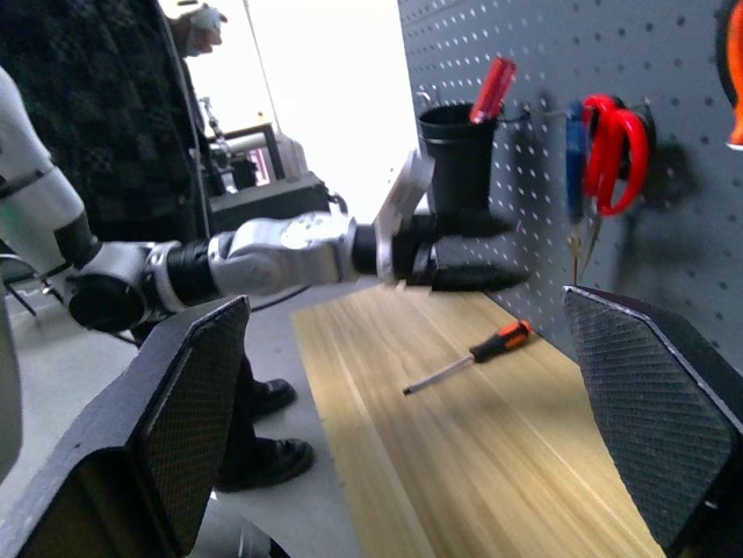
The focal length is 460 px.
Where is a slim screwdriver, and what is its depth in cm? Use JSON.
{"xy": [514, 334], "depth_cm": 56.7}
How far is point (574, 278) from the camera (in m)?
0.466
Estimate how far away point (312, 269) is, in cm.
40.8
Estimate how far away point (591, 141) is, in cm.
33.9
